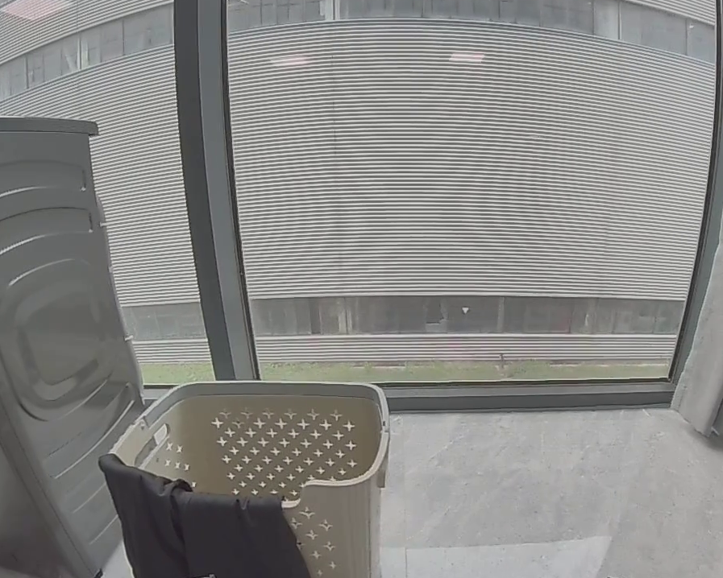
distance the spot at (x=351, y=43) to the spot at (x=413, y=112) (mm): 248
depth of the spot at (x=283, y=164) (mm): 1157
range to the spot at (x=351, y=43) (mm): 1062
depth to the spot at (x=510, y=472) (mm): 909
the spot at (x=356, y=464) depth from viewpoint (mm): 689
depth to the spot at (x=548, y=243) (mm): 1166
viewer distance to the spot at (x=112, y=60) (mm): 1074
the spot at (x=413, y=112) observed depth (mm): 1101
